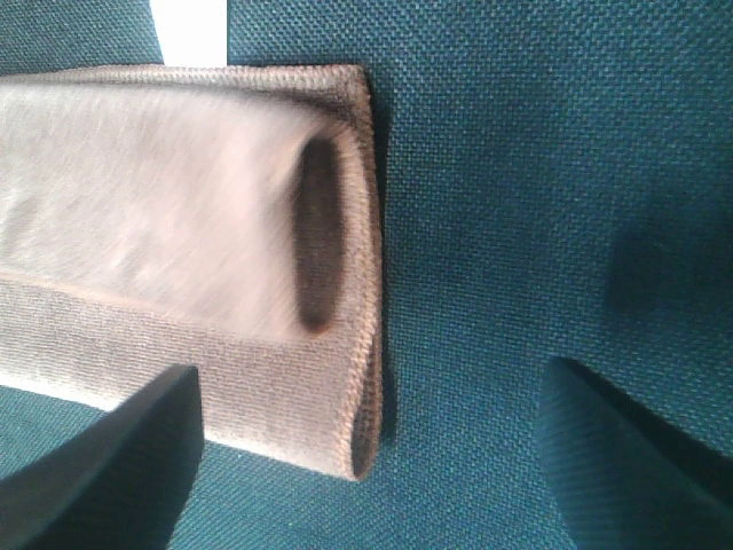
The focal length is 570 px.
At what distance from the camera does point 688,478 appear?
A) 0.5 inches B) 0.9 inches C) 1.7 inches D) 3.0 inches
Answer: D)
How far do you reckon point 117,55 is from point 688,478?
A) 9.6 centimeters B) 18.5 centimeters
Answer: B)
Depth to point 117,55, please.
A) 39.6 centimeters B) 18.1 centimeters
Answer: B)
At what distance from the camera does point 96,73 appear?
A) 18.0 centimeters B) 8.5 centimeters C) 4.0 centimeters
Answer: A)
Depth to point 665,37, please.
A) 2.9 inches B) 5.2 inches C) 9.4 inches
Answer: B)
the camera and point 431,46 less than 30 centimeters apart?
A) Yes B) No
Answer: A)
